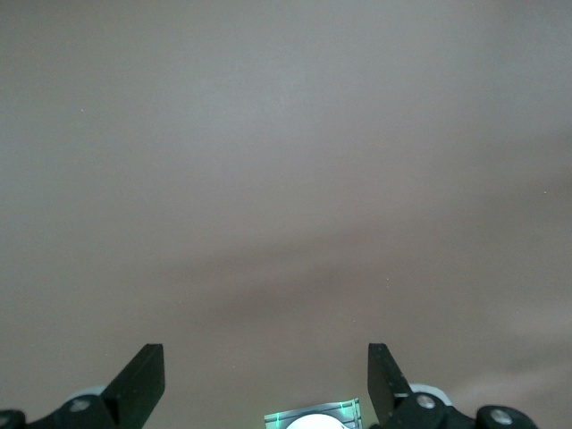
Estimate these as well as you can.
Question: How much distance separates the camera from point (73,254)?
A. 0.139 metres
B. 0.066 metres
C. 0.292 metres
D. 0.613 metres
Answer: D.

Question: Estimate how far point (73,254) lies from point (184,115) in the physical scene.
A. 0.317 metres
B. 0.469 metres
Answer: A.

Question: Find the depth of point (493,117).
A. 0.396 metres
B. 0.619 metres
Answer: B.

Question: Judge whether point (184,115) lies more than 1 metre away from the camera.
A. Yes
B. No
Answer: B.

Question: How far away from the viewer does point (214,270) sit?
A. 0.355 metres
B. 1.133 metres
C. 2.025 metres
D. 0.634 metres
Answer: D.

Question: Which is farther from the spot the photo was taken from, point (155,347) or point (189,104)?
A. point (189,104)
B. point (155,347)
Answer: A.

